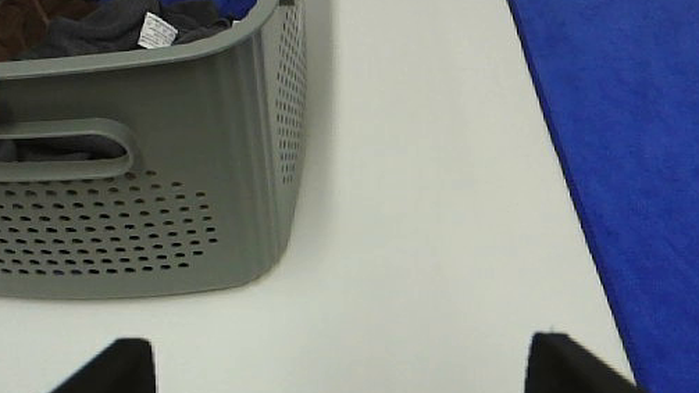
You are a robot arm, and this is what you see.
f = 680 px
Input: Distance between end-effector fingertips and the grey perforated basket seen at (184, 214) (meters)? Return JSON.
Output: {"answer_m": 0.259}
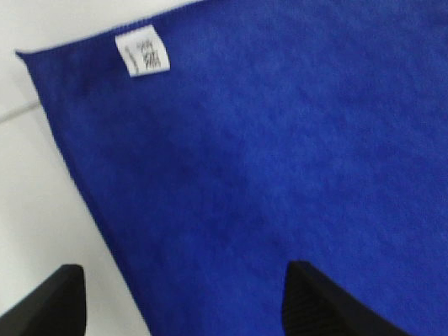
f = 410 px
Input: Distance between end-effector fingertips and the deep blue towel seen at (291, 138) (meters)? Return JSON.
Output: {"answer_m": 0.182}
